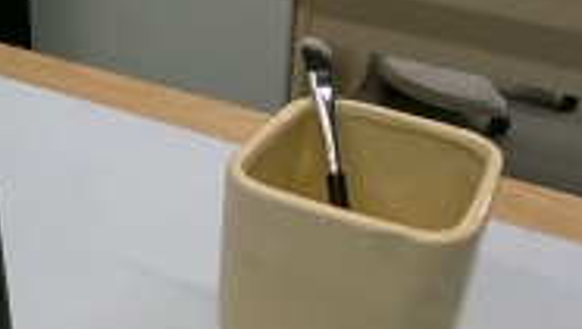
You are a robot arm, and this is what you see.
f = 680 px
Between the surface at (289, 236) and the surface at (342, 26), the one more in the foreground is the surface at (289, 236).
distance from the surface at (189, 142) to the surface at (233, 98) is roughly 125.0 centimetres
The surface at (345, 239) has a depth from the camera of 19.8 centimetres.
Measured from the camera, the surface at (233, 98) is 169.9 centimetres away.
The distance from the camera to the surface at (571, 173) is 177.2 centimetres.
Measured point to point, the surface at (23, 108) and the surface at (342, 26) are 114.2 centimetres apart.
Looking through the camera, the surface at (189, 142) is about 46.0 centimetres away.
